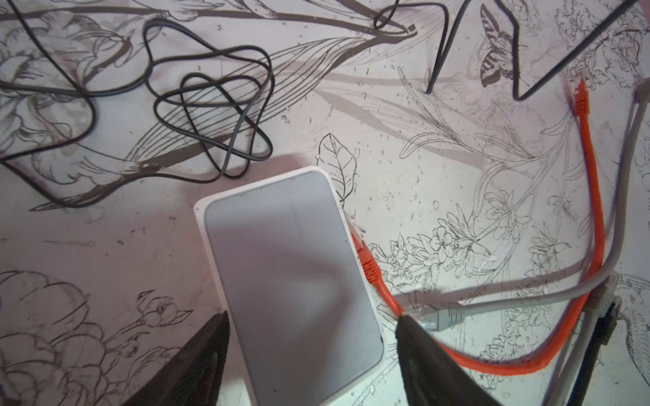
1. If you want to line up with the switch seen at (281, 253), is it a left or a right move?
Left for the switch seen at (281, 253).
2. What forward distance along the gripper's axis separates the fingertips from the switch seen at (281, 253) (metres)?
Around 0.029 m to go.
